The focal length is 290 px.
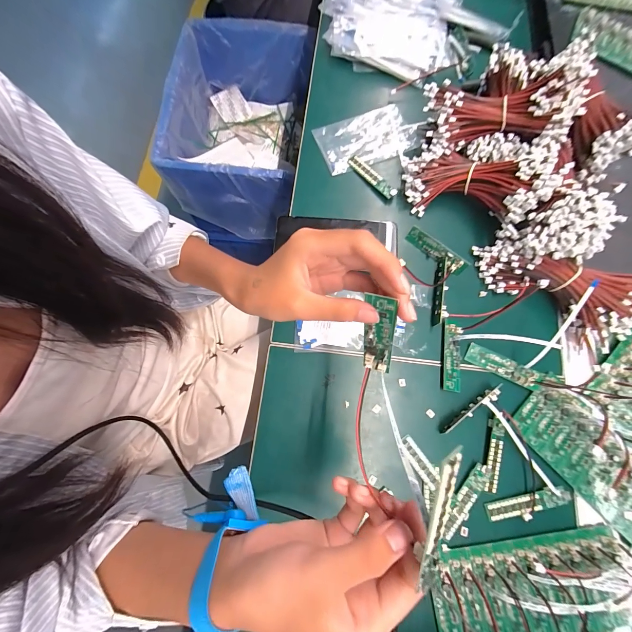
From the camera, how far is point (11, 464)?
21.6cm

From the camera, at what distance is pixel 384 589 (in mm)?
163

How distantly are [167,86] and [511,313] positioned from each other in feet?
2.504

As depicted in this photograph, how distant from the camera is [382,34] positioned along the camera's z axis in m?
0.427

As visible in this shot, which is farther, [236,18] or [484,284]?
[236,18]

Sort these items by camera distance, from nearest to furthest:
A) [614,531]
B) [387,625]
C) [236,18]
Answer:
[387,625] < [614,531] < [236,18]

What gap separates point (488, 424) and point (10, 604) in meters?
0.430

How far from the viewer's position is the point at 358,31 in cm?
41.8

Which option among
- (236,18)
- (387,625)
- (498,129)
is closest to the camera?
(387,625)

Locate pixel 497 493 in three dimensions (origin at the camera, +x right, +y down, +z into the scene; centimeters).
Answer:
(19.2, 18.8, 30.4)

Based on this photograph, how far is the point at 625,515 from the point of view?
0.982ft

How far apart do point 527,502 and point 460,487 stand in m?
0.070

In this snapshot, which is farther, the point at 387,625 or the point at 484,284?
the point at 484,284

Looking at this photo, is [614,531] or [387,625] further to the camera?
[614,531]

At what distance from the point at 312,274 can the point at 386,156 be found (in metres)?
0.285

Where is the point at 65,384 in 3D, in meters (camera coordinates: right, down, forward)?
(-0.211, 0.058, 0.242)

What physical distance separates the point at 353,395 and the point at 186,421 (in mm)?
249

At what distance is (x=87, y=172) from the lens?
227 mm

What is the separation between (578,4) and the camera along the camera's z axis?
44.0 cm

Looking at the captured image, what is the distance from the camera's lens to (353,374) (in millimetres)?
333

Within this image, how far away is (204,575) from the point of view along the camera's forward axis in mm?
192

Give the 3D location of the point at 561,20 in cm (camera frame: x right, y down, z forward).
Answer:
(36.9, -44.4, 43.2)

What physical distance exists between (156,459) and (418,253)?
1.524ft
